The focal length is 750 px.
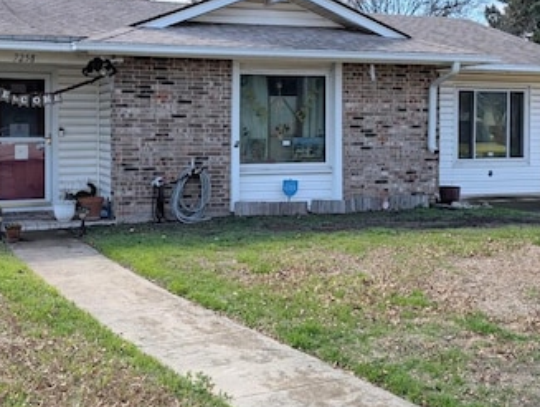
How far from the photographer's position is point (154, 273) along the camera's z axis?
24.1 feet

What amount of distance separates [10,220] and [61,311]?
17.0 ft

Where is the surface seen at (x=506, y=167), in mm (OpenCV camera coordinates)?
(4535, -713, 14895)

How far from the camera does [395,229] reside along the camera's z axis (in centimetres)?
1046

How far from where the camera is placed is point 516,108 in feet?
49.0

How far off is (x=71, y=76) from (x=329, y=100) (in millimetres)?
4157

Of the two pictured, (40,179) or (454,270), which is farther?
(40,179)

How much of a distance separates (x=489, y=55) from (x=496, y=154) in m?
2.06

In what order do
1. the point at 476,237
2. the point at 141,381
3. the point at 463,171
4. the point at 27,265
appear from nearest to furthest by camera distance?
1. the point at 141,381
2. the point at 27,265
3. the point at 476,237
4. the point at 463,171

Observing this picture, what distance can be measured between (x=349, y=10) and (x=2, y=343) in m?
9.23

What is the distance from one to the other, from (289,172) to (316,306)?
602 cm

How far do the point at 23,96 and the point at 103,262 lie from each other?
12.4 feet

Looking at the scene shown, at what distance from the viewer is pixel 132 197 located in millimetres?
10729

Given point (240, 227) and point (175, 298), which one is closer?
point (175, 298)

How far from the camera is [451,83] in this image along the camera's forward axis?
1420 cm

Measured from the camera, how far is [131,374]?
449cm

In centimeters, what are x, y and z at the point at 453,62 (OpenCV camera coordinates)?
(298, -232, 1234)

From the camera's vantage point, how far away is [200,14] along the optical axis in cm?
1152

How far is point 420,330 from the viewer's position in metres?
5.62

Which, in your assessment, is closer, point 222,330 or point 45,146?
point 222,330

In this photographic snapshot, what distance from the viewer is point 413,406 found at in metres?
4.26

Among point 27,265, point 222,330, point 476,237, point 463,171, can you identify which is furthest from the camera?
point 463,171

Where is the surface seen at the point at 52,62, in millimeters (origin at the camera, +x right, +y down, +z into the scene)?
(-3328, -2151, 11013)
